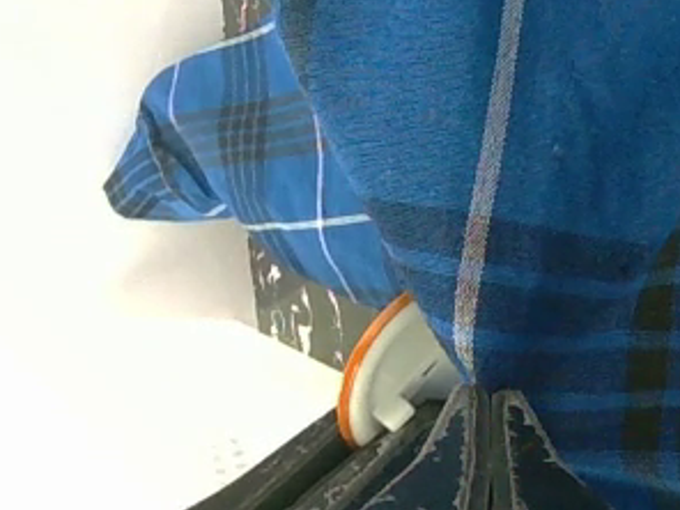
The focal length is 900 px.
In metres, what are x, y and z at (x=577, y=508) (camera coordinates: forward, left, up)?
(0.089, -0.024, -0.026)

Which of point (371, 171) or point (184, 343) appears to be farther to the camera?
point (184, 343)

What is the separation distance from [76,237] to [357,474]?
503 millimetres

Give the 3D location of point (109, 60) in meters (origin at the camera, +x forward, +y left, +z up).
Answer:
(0.615, 0.144, 0.124)

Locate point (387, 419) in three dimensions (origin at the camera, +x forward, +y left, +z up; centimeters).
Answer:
(16.3, -0.9, -3.0)

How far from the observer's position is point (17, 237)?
61.7cm

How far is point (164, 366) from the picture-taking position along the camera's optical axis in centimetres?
65.8

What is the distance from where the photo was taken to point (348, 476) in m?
0.166

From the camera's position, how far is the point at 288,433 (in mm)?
625

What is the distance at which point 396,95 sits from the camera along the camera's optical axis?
15.0cm

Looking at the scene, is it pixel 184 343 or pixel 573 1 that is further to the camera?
pixel 184 343

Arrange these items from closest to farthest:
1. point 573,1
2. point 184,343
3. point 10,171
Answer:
point 573,1, point 10,171, point 184,343

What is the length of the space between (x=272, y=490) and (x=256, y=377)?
1.612ft

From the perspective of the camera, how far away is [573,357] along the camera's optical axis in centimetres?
15.3

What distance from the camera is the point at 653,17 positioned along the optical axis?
152 mm

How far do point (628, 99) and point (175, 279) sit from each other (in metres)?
0.546

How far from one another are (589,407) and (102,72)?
52.1 centimetres

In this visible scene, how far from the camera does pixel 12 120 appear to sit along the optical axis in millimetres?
597

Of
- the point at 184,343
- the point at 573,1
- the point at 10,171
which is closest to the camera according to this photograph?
the point at 573,1

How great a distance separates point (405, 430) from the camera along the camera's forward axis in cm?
16.4

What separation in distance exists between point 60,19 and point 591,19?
50.3 centimetres

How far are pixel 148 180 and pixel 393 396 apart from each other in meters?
0.439
